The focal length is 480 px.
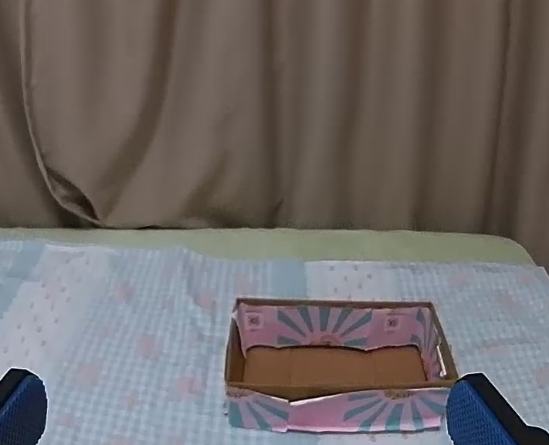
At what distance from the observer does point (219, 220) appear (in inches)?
44.58

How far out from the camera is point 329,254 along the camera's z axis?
1.03 metres

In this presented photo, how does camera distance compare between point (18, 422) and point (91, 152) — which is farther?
point (91, 152)

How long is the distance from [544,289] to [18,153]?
1225mm

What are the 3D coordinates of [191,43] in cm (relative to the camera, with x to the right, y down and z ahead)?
(-16.7, -37.2, 92.9)

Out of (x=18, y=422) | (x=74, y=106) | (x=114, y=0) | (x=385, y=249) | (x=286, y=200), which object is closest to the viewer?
(x=18, y=422)

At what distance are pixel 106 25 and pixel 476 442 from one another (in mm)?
970

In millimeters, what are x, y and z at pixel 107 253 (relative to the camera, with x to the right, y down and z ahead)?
(-361, 65, 990)

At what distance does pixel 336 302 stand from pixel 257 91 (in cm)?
50.0

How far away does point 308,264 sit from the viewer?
0.98 m

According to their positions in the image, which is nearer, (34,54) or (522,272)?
(34,54)

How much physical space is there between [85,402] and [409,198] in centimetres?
84.0

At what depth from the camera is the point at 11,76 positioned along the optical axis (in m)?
0.94

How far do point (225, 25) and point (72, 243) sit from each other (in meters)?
0.59

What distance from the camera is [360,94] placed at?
102.6 centimetres

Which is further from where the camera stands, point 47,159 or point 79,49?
point 47,159

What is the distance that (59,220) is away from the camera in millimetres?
1102

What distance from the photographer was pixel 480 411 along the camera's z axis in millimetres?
93

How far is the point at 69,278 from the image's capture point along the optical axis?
91.7 cm

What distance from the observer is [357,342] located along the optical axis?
762mm

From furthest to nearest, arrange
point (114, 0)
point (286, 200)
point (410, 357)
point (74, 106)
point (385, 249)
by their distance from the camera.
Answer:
point (286, 200)
point (385, 249)
point (74, 106)
point (114, 0)
point (410, 357)

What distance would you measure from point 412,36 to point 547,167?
459 mm

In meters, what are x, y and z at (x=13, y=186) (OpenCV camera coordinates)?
(-0.643, -0.096, 1.053)
